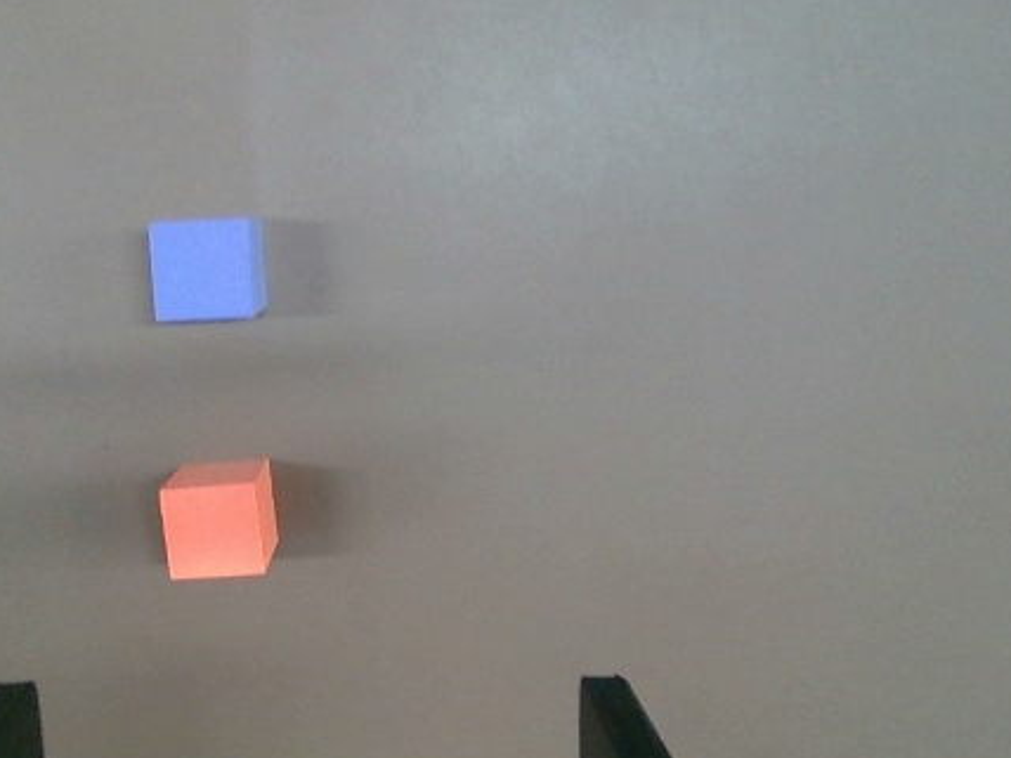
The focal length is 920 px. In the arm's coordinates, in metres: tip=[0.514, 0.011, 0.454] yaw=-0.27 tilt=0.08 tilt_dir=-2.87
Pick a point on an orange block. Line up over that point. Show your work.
Orange block: at (216, 506)
Going straight down, the gripper lands at: (395, 345)
Gap right in the image ≈ -0.111 m
Gap up in the image ≈ -0.093 m
Image right, in the arm's axes = (cos(yaw), sin(yaw)) = (cos(-0.27), sin(-0.27)) = (0.964, -0.267)
Image up, in the arm's axes = (-sin(yaw), cos(yaw)) = (0.267, 0.964)
Move = gap right × image right + gap up × image up = -0.111 × (0.964, -0.267) + (-0.093) × (0.267, 0.964) = (-0.132, -0.060) m
Goal = tip + move = (0.514, 0.011) + (-0.132, -0.060) = (0.382, -0.049) m
Length of the move = √((-0.132)² + (-0.060)²) = 0.145 m
Lined up before the move (within 0.02 m)? 0.145 ≥ 0.02, so no
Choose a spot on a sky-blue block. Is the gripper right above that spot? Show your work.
Sky-blue block: at (206, 258)
Going straight down, the gripper lands at: (395, 345)
Gap right in the image ≈ -0.110 m
Gap up in the image ≈ 0.062 m
Image right, in the arm's axes = (cos(yaw), sin(yaw)) = (cos(-0.27), sin(-0.27)) = (0.964, -0.267)
Image up, in the arm's axes = (-sin(yaw), cos(yaw)) = (0.267, 0.964)
Move = gap right × image right + gap up × image up = -0.110 × (0.964, -0.267) + 0.062 × (0.267, 0.964) = (-0.089, 0.089) m
Goal = tip + move = (0.514, 0.011) + (-0.089, 0.089) = (0.425, 0.100) m
Length of the move = √((-0.089)² + 0.089²) = 0.126 m
Lined up (within 0.02 m)? 0.126 ≥ 0.02, so no
